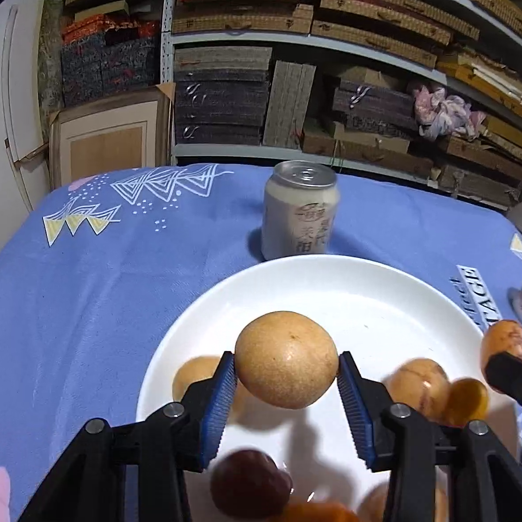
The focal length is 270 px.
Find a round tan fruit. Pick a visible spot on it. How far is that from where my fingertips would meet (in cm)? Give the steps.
Where the fingertips would meet: pixel (284, 362), depth ≈ 13.1 cm
Round tan fruit: pixel (285, 359), depth ≈ 10.0 cm
Forward = object depth - fingertip depth = 10.0 - 13.1 = -3.1 cm
Right of the fingertips ≈ 0.0 cm
Down from the fingertips ≈ -0.9 cm
Straight-line distance = sqrt(forward^2 + right^2 + down^2) = sqrt((-3.1)^2 + 0.0^2 + (-0.9)^2) = 3.2 cm
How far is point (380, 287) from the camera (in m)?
0.220
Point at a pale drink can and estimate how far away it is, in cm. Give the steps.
Location: (300, 210)
Edge pixels: (264, 209), (335, 213)
Span in pixels = sqrt((335 - 264)^2 + (213 - 209)^2) = 71 px
Actual span ≈ 5.9 cm
Depth = focal length * actual span / span in pixels = 270 * 5.9 / 71 = 22.4 cm
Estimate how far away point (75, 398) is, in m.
0.143
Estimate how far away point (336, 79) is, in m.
0.861
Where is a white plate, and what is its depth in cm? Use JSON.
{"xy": [356, 284], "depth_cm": 22.1}
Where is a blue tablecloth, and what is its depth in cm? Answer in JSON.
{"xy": [90, 288], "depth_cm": 20.9}
